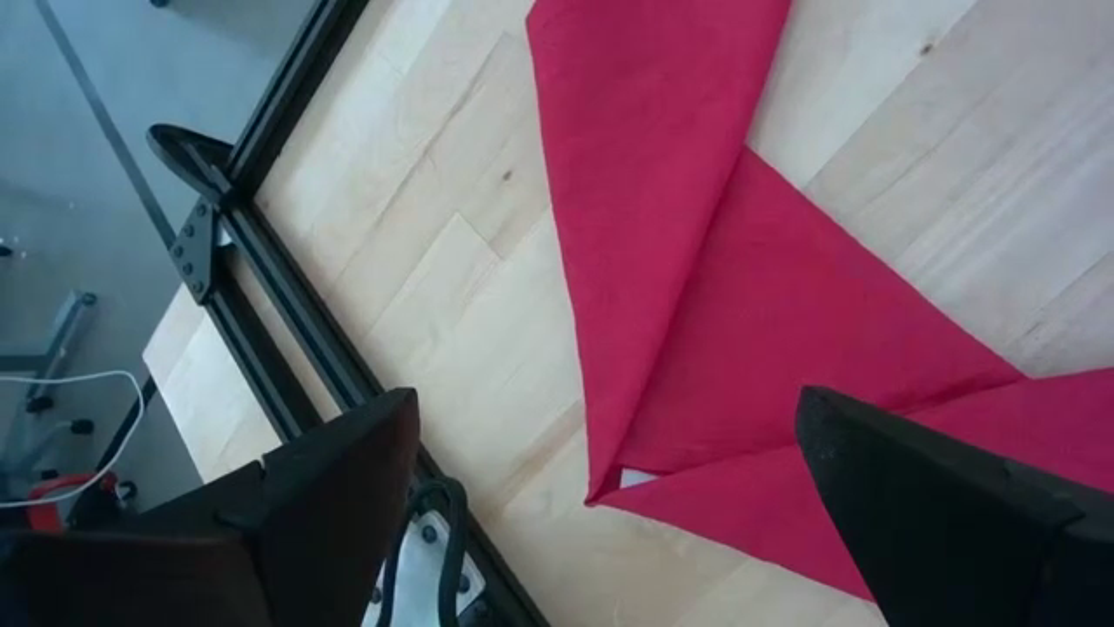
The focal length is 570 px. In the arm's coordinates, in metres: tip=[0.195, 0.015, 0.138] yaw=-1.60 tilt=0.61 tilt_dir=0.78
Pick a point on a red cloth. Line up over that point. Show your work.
Red cloth: at (697, 262)
Going straight down, the gripper lands at: (743, 380)
Error right in the picture ≈ -0.019 m
Error up in the picture ≈ 0.052 m
Picture right, in the arm's axes = (cos(yaw), sin(yaw)) = (cos(-1.60), sin(-1.60)) = (-0.029, -1.000)
Picture up, in the arm's axes = (-sin(yaw), cos(yaw)) = (1.000, -0.029)
Move = error right · picture right + error up · picture up = -0.019 · (-0.029, -1.000) + 0.052 · (1.000, -0.029) = (0.053, 0.017) m
Goal = tip + move = (0.195, 0.015) + (0.053, 0.017) = (0.248, 0.032) m
Distance to move = √(0.053² + 0.017²) = 0.056 m
Lined up to begin with (within 0.02 m)? 0.056 ≥ 0.02, so no
